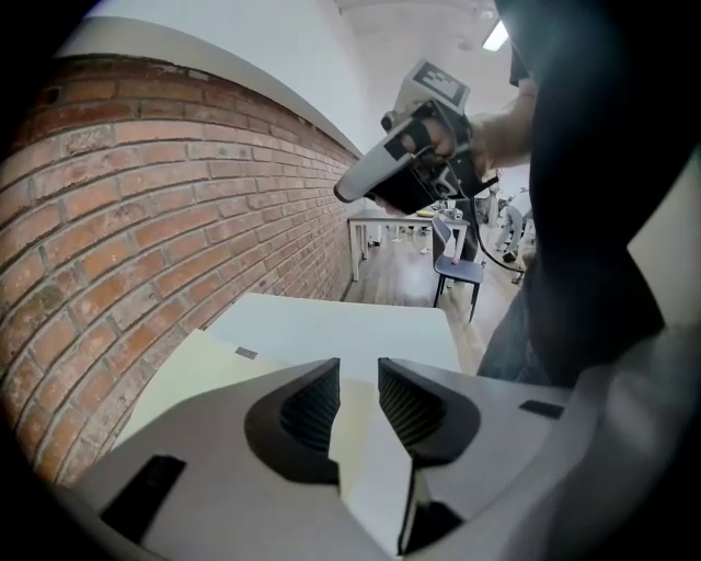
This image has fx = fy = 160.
Judging from the image, how far is pixel <455, 378> from pixel <284, 231>, in m? Digits only. -> 0.77
I'd like to know the distance between pixel <401, 224> and pixel <342, 266>. Report lengths in m. Digits only. -> 0.70
Say whether pixel <455, 378> is located less than 0.052 m from the camera that shot this. Yes or no? -> no
how far apart pixel <375, 217> and pixel <438, 385>
Report lengths in m. Digits only. -> 1.64
Pixel <284, 231> is how far from the camera, in m? Digits only. -> 0.70
Give me the range from the camera to pixel <438, 385>. Report lengths in m. Digits only. -> 0.07
Estimate depth: pixel <334, 283>. Report lengths in m. Digits only. -> 1.41
